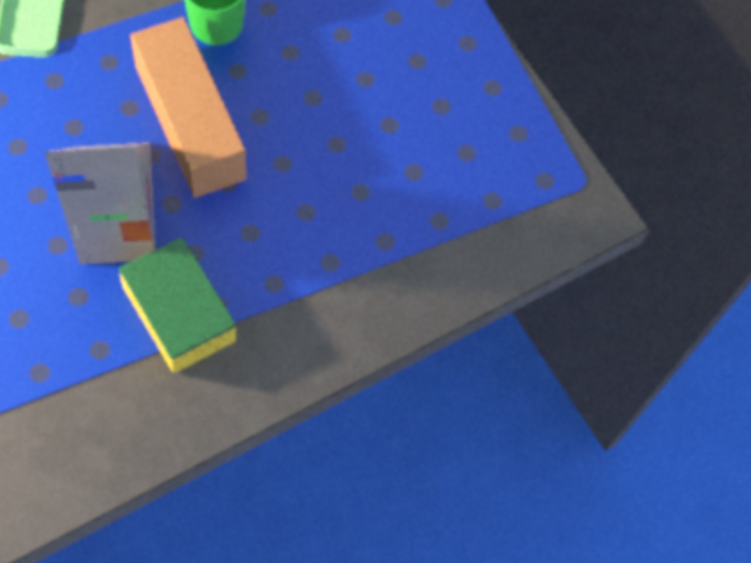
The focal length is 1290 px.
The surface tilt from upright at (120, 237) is 0 deg.
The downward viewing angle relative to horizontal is 65 deg.
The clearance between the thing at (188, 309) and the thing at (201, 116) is 52 mm.
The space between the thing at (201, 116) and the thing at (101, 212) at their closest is 15 mm.
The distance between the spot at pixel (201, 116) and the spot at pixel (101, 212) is 131 mm.
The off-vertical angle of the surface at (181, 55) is 90 deg.
